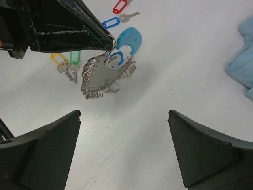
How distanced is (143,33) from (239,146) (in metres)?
0.356

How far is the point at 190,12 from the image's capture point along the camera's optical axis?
39.1cm

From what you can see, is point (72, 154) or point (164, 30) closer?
point (72, 154)

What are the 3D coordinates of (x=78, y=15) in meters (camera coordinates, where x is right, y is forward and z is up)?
(-0.045, 0.144, 0.075)

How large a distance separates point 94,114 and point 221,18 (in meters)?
0.390

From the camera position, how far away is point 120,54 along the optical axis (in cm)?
22.0

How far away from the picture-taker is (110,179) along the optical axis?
0.292 m

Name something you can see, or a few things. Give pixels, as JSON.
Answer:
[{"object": "keyring", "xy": [130, 39]}]

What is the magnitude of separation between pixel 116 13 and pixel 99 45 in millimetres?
263

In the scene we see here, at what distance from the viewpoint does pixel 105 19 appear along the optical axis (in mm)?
390

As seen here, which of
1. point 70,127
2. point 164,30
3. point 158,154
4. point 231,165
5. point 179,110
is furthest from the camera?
point 164,30

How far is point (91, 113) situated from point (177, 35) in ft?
0.903

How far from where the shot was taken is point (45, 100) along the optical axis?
0.336 m

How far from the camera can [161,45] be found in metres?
0.368

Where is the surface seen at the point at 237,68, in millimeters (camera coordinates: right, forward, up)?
(229, 315, 55)

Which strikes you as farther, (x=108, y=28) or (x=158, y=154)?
(x=108, y=28)

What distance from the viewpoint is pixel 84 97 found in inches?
13.22

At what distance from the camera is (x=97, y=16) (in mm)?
392
